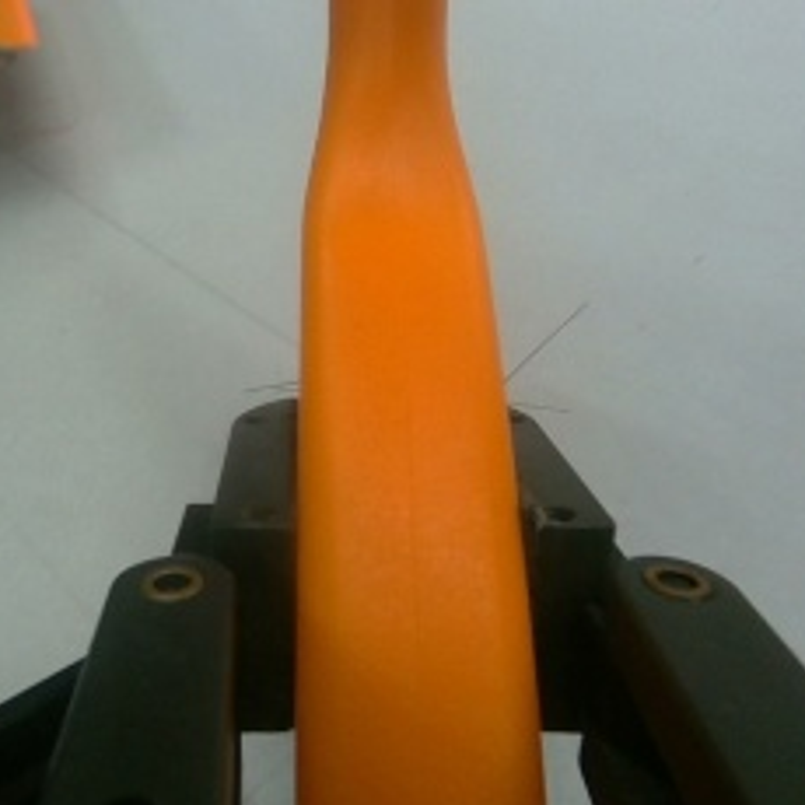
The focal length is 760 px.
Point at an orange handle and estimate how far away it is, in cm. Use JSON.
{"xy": [418, 694], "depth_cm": 7.0}
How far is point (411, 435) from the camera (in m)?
0.080
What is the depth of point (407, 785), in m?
0.067
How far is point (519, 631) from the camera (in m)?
0.073
